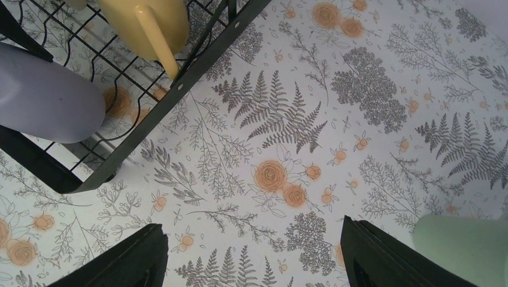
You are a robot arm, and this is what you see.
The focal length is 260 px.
Q: In this shot, which object is farther from the gripper's fingertips, the mint green cup at x=462, y=242 or the tan cup at x=148, y=22?
A: the mint green cup
Q: With the dish rack at x=230, y=20 as the reference, is the mint green cup at x=462, y=242 down or up on screen?
A: down
Q: If only the dish rack at x=230, y=20 can move, must it move right to line up with the gripper?
A: yes
Q: Along the gripper's pointing axis, does a displacement of 30 centimetres bring the fingertips beyond the plane level with the dish rack at x=230, y=20?
A: yes
